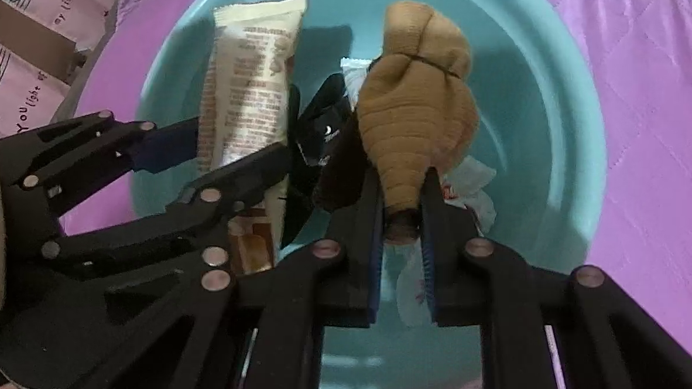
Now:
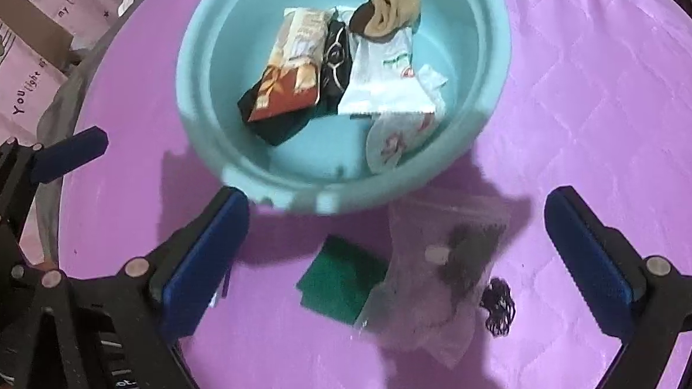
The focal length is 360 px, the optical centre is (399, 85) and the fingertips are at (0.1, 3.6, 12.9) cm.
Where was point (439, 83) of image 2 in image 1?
[485, 181]
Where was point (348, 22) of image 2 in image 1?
[358, 91]
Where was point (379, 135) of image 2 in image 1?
[414, 276]
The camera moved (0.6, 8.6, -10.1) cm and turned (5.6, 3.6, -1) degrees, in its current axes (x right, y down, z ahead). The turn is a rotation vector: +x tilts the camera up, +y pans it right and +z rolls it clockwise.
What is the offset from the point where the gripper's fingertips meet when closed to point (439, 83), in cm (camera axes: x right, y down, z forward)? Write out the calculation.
Match in image 1: (485, 181)
Lens distortion: small
Without the rotation = (485, 181) rotated by (-5.6, -3.6, 1) degrees = (462, 220)
Disparity in y = 220 - 83 = 137 px
Pixels from centre = 220 - 85 = 135 px
Depth = (focal length * move down - pixels from centre * move ahead) / disparity = (360 * 8.6 - 135 * (-10.1)) / 137 = (3096 - (-1363.5)) / 137 = 4459.5 / 137 = 32.6 cm
Right of the camera = (x - centre x) * depth / focal length = (439 - 399) * 32.6 / 360 = 3.6 cm
Down from the camera = (y - centre y) * depth / focal length = (83 - 85) * 32.6 / 360 = -0.2 cm
From the fingertips = (right, down, depth) - fingertips = (3.6, -0.2, 32.6) - (0.1, 3.6, 12.9) = (3.5, -3.8, 19.7) cm
Between the fingers? no
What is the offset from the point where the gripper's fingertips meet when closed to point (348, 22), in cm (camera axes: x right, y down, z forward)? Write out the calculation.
Match in image 1: (358, 91)
Lens distortion: small
Without the rotation = (358, 91) rotated by (-5.6, -3.6, 1) degrees = (334, 126)
Disparity in y = 126 - 22 = 104 px
Pixels from centre = 126 - 85 = 41 px
Depth = (focal length * move down - pixels from centre * move ahead) / disparity = (360 * 8.6 - 41 * (-10.1)) / 104 = (3096 - (-414.1)) / 104 = 3510.1 / 104 = 33.8 cm
Right of the camera = (x - centre x) * depth / focal length = (348 - 399) * 33.8 / 360 = -4.8 cm
Down from the camera = (y - centre y) * depth / focal length = (22 - 85) * 33.8 / 360 = -5.9 cm
From the fingertips = (right, down, depth) - fingertips = (-4.8, -5.9, 33.8) - (0.1, 3.6, 12.9) = (-4.9, -9.5, 20.9) cm
Between the fingers? no
